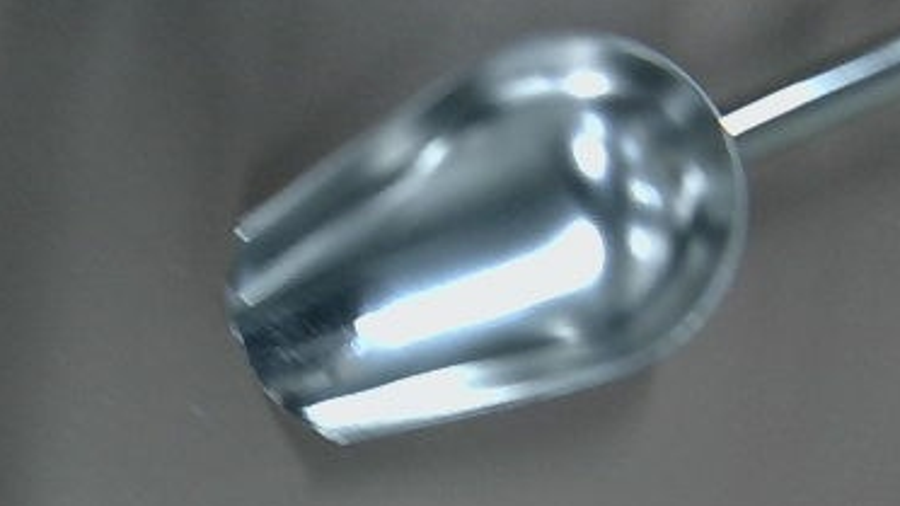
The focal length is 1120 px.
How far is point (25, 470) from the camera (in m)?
0.334
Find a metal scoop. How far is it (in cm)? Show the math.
Pixel: (497, 269)
Edges: (555, 34), (713, 309)
Size in pixels = sqrt((713 - 555)^2 + (309 - 34)^2) = 317 px
Actual size ≈ 9.0 cm
Distance from the camera = focal length * actual size / size in pixels = 1120 * 9.0 / 317 = 31.8 cm
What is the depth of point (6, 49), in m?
0.330
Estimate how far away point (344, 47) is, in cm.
34.4
